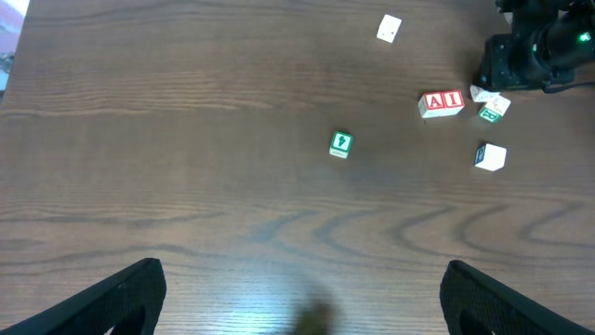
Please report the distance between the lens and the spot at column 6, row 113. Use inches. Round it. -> 22 inches
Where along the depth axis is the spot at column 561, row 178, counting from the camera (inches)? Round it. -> 19 inches
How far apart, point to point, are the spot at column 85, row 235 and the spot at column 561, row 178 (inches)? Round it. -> 30 inches
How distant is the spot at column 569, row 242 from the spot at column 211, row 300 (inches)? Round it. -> 21 inches
